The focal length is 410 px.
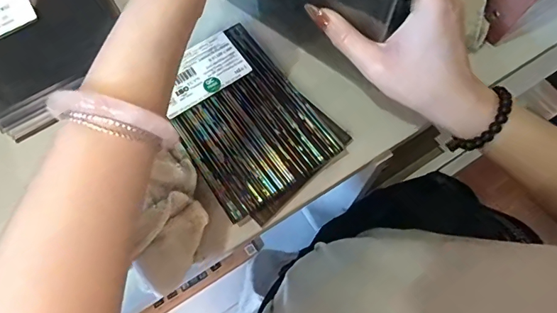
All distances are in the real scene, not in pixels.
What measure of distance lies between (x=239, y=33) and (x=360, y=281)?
22.3cm

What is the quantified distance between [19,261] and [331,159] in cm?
21.2

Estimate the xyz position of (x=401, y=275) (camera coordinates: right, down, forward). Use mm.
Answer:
(80, 78, 286)

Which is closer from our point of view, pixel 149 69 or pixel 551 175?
pixel 149 69

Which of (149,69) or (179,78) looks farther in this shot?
(179,78)

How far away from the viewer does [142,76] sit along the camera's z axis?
7.63 inches

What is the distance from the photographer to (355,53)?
0.286 m

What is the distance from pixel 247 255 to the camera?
2.308 ft

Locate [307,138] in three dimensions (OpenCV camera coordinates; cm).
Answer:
(2.2, -1.5, 32.0)

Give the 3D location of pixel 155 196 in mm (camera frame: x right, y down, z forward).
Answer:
(-84, 27, 279)

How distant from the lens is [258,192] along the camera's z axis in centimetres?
30.6

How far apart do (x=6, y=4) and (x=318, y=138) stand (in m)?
0.296

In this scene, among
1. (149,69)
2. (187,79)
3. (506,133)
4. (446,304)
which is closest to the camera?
(149,69)

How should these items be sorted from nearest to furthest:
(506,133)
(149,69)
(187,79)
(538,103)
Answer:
(149,69), (506,133), (187,79), (538,103)

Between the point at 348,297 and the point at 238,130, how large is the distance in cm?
14.5

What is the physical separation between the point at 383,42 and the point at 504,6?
133 millimetres

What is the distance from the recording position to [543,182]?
0.304m

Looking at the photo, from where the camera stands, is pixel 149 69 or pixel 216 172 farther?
pixel 216 172

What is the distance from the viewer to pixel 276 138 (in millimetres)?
320

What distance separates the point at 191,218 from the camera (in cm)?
27.5

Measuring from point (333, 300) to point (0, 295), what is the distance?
21.4cm

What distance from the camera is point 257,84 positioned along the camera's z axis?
33.5 centimetres

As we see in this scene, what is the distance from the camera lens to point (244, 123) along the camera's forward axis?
1.063ft
